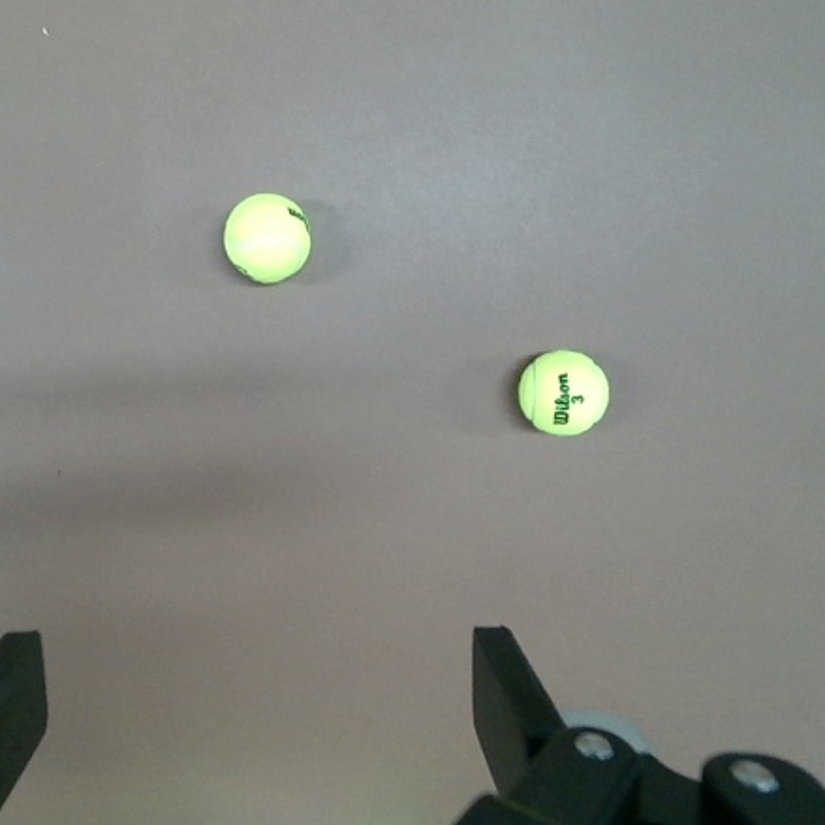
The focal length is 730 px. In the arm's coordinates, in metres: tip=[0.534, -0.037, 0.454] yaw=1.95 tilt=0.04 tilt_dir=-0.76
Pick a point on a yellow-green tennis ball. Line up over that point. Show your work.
Yellow-green tennis ball: pixel (267, 233)
Going straight down, the gripper lands at: (311, 374)
Offset right in the image ~ -0.030 m
Offset up in the image ~ 0.114 m
Image right, in the arm's axes = (cos(yaw), sin(yaw)) = (cos(1.95), sin(1.95)) = (-0.370, 0.929)
Image up, in the arm's axes = (-sin(yaw), cos(yaw)) = (-0.929, -0.370)
Move = offset right * image right + offset up * image up = -0.030 * (-0.370, 0.929) + 0.114 * (-0.929, -0.370) = (-0.095, -0.070) m
Target = tip + move = (0.534, -0.037) + (-0.095, -0.070) = (0.439, -0.107) m
Length of the move = sqrt((-0.095)**2 + (-0.070)**2) = 0.118 m
Already lined up (within 0.02 m)? 0.118 >= 0.02, so no
